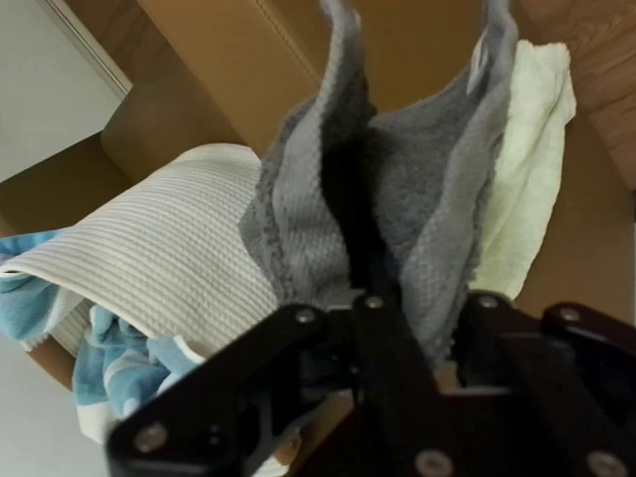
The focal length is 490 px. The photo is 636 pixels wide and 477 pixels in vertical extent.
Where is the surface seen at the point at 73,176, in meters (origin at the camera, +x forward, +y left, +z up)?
(0.913, 0.460, 0.116)

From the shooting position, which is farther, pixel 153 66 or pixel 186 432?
pixel 153 66

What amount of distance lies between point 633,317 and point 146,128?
32.86 inches

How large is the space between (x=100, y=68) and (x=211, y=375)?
174.6 centimetres

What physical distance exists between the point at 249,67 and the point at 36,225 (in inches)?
24.97

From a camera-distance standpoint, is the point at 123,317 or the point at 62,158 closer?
the point at 123,317

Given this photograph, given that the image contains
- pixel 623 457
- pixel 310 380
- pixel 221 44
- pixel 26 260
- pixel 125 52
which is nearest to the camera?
pixel 623 457

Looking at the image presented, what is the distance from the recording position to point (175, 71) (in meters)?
0.717

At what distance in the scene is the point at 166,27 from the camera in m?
0.403

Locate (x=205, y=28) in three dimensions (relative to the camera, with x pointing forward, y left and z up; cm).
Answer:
(38.7, 8.9, 16.7)

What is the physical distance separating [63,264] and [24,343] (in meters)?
0.235

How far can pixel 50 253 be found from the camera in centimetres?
54.0

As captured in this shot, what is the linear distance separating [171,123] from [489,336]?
76.1 centimetres

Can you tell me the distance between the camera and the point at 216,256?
560 mm

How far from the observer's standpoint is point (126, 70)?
153.8 cm

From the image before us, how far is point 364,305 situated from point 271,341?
0.029 metres

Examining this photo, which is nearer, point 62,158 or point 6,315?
point 6,315

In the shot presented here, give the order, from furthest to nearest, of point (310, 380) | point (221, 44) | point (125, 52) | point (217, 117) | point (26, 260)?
1. point (125, 52)
2. point (217, 117)
3. point (26, 260)
4. point (221, 44)
5. point (310, 380)

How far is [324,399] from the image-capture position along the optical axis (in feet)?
0.408

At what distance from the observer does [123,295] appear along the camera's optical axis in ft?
1.645

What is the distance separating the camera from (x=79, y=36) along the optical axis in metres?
1.555

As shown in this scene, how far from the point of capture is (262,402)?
0.104 m

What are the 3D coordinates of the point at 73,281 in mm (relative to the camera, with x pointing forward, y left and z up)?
(508, 255, -45)
